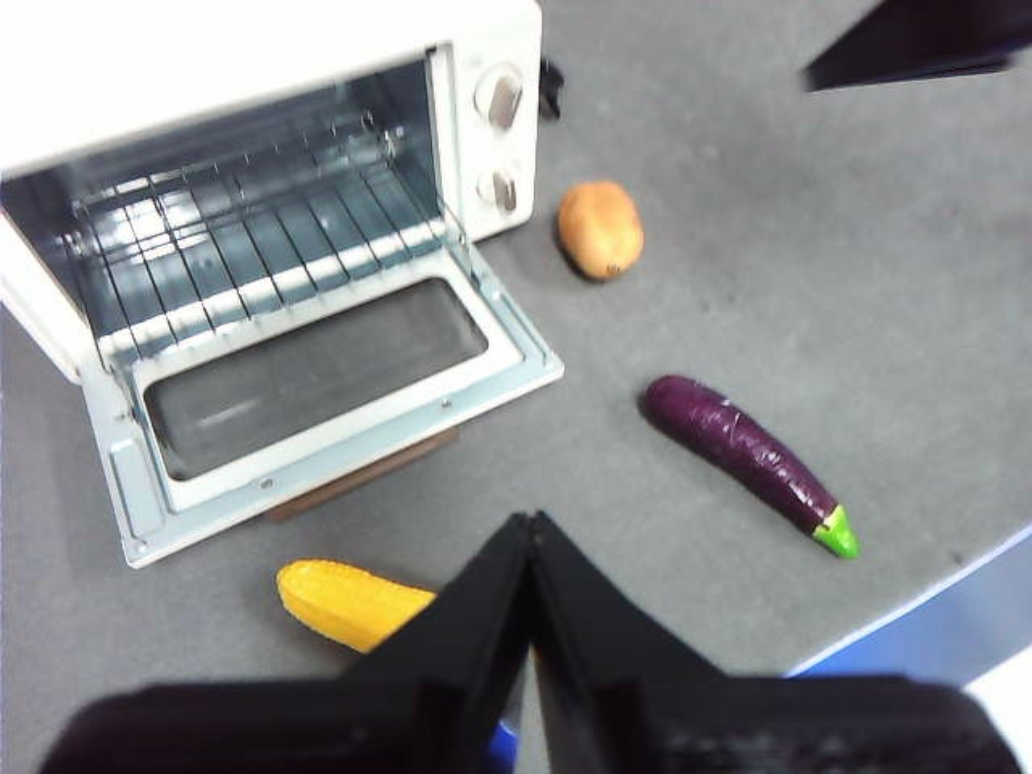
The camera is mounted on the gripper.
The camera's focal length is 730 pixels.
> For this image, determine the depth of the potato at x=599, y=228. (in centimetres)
about 57 centimetres
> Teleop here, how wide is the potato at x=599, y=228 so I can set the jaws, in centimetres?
about 7 centimetres
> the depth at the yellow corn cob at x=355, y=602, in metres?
about 0.42 metres
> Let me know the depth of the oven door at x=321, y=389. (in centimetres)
about 55 centimetres
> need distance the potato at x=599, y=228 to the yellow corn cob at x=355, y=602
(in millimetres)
about 326 millimetres
